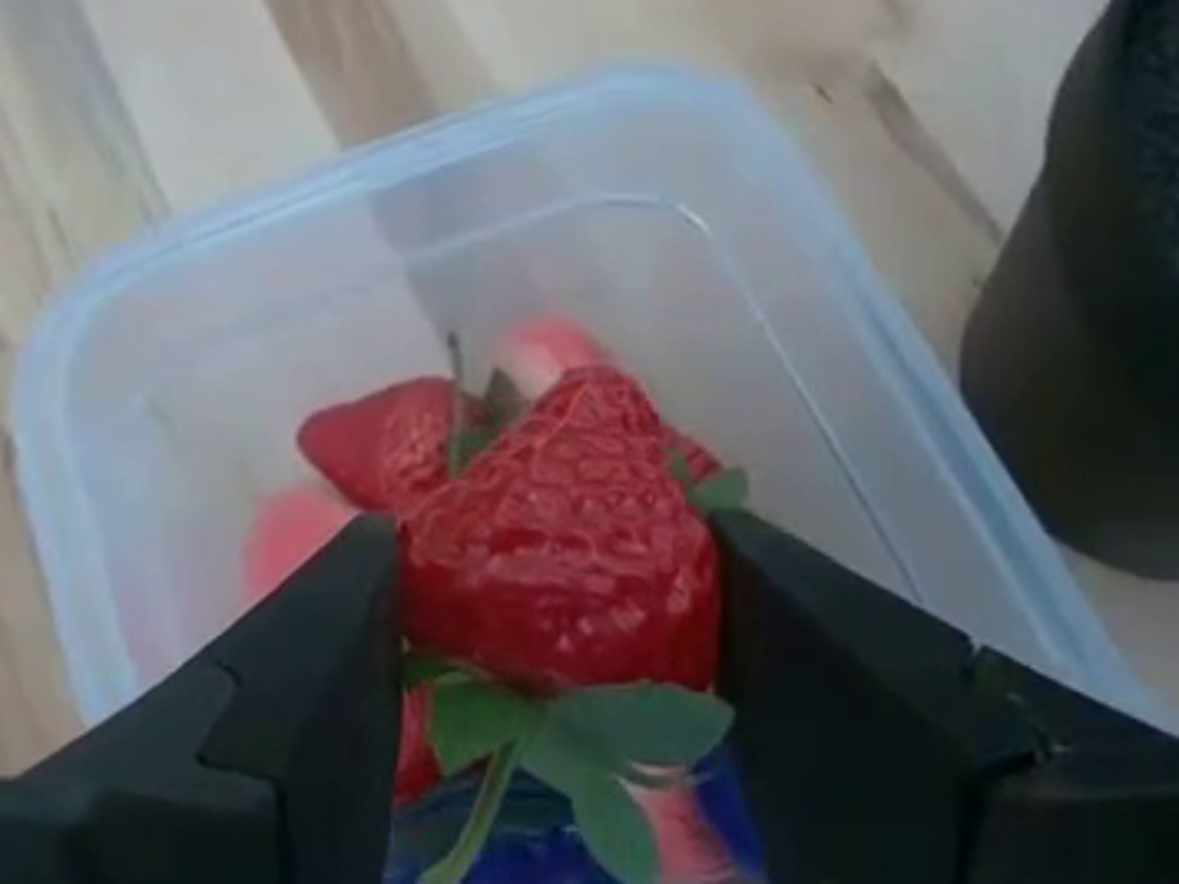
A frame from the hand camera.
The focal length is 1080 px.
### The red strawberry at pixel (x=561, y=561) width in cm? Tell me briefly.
It's about 2.7 centimeters across.

